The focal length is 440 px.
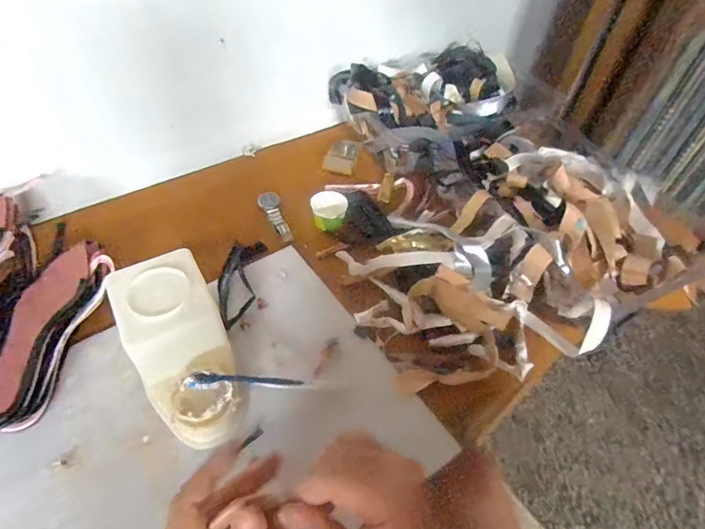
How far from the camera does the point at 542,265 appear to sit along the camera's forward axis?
56.6 centimetres

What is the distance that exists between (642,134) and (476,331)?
0.69 meters

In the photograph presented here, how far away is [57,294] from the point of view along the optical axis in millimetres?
537

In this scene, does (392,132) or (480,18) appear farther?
(480,18)

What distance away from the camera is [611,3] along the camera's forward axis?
81.8cm

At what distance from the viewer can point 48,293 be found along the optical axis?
1.769 ft

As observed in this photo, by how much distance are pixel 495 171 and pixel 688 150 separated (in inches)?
27.22

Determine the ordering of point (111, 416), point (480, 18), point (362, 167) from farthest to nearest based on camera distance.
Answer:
point (480, 18)
point (362, 167)
point (111, 416)

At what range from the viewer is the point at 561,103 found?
0.99 metres

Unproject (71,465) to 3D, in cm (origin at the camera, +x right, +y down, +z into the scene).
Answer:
(-29.9, 21.4, 45.8)

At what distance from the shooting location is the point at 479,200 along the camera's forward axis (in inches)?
25.40

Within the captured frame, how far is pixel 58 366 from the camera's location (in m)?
0.52

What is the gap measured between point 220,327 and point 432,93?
57.1 centimetres

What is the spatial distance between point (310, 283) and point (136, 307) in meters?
0.24

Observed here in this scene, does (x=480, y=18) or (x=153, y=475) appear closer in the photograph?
(x=153, y=475)

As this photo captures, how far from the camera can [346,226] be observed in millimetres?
712

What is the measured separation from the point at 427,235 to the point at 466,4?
0.69m

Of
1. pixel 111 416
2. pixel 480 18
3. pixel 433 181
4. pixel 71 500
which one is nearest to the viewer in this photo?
pixel 71 500

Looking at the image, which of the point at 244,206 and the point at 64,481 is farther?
the point at 244,206

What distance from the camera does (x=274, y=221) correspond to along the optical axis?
71.4 cm

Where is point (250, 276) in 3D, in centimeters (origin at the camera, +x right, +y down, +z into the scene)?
(-14.8, 1.7, 63.0)

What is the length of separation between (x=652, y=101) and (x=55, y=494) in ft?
3.80

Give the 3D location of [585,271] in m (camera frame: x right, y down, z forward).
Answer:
(0.299, 0.009, 0.570)
